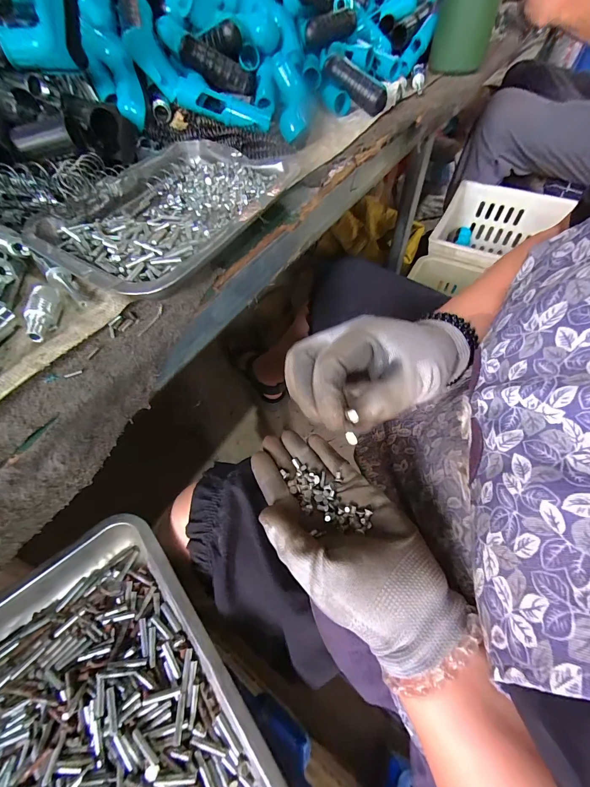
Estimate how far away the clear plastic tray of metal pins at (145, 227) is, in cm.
33.8
